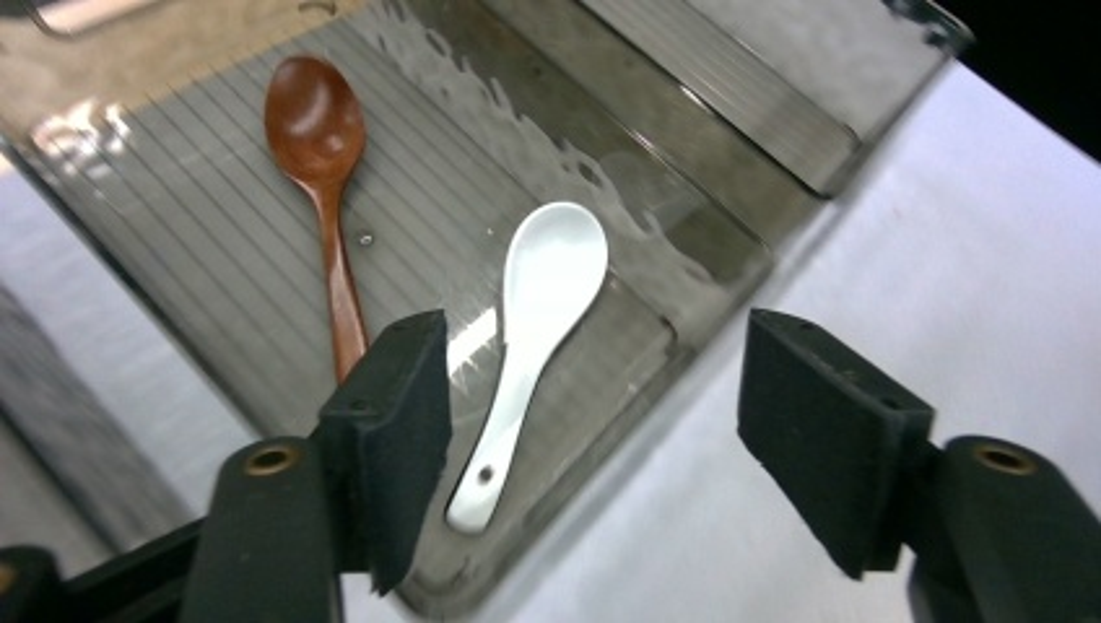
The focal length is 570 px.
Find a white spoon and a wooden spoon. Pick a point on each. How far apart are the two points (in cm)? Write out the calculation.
White spoon: pixel (556, 266), depth ≈ 23.8 cm
Wooden spoon: pixel (315, 125), depth ≈ 23.7 cm
Difference in the image plane ≈ 11.8 cm
Depth difference = 23.8 - 23.7 = 0.1 cm
Total distance = sqrt(difference in the image plane^2 + depth difference^2) = sqrt(11.8^2 + 0.1^2) = 11.8 cm
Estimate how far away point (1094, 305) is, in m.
0.320
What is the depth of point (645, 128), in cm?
30.3
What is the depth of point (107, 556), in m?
0.181
